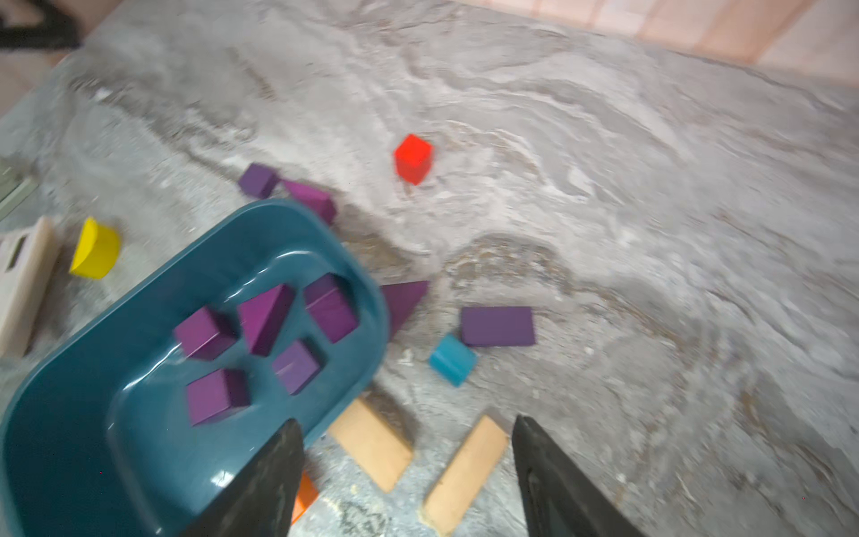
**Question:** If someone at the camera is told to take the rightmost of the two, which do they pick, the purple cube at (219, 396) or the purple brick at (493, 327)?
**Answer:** the purple brick

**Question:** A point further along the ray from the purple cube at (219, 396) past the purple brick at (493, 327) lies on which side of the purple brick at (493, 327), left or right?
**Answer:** right

